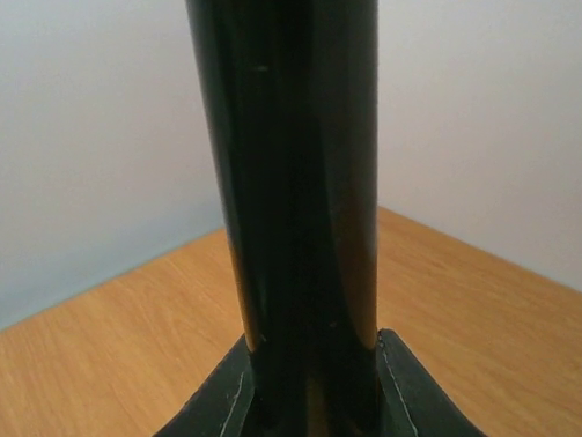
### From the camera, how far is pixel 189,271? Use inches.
about 25.0 inches

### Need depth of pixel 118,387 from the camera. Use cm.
about 47.6 centimeters

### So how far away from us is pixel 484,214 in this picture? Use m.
about 0.578 meters

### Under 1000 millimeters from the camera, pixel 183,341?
yes

